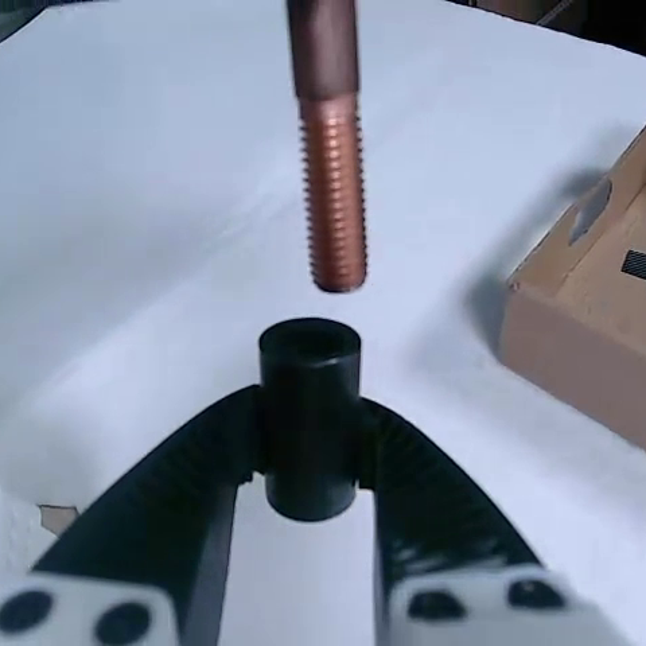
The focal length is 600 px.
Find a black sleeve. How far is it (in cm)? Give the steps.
Location: (308, 403)
Edges: (311, 318), (314, 521)
Size in pixels = sqrt((314 - 311)^2 + (521 - 318)^2) = 203 px
Physical size: about 4.7 cm
Distance = focal length * physical size / size in pixels = 600 * 4.7 / 203 = 13.9 cm
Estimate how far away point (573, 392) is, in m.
0.30
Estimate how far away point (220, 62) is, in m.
0.53
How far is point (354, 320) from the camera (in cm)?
35.3
